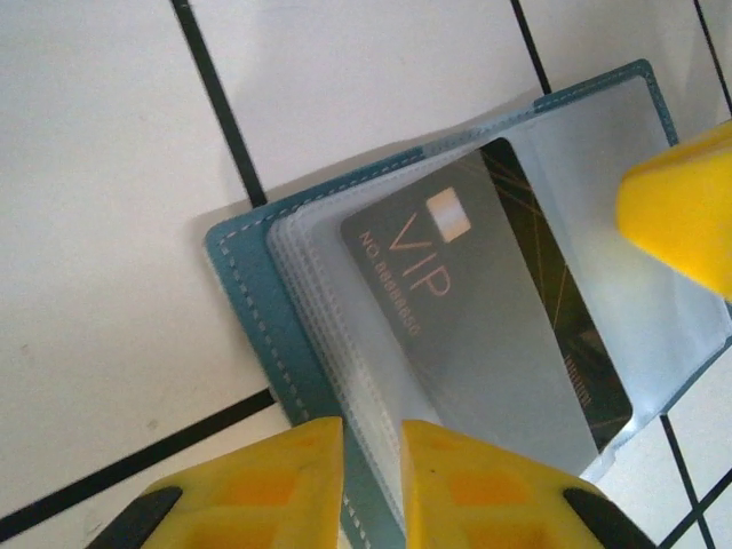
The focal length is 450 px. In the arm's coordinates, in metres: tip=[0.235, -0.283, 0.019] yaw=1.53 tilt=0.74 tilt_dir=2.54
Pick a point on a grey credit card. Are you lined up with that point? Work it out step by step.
Grey credit card: at (432, 248)
Going straight down, the gripper lands at: (367, 440)
Offset right in the image ≈ 0.015 m
Offset up in the image ≈ 0.042 m
Image right, in the arm's axes = (cos(yaw), sin(yaw)) = (cos(1.53), sin(1.53)) = (0.041, 0.999)
Image up, in the arm's axes = (-sin(yaw), cos(yaw)) = (-0.999, 0.041)
Move = offset right × image right + offset up × image up = 0.015 × (0.041, 0.999) + 0.042 × (-0.999, 0.041) = (-0.041, 0.017) m
Goal = tip + move = (0.235, -0.283) + (-0.041, 0.017) = (0.194, -0.266) m
Distance to move = √((-0.041)² + 0.017²) = 0.044 m
Lined up (within 0.02 m)? 0.044 ≥ 0.02, so no
